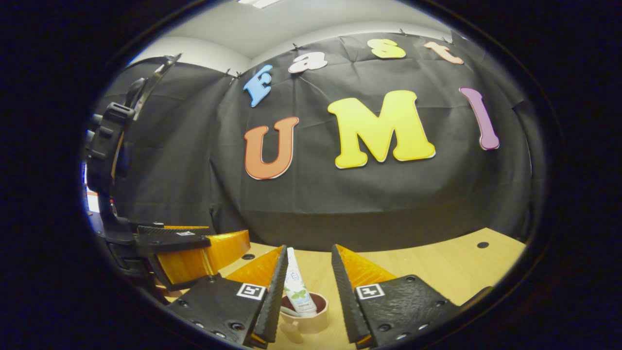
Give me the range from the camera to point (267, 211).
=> Approximately 61.6 centimeters
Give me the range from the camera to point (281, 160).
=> Approximately 64.0 centimeters
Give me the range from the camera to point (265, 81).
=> Approximately 78.8 centimeters
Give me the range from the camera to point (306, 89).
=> Approximately 66.1 centimeters
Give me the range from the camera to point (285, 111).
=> Approximately 69.0 centimeters
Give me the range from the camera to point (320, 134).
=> Approximately 59.5 centimeters
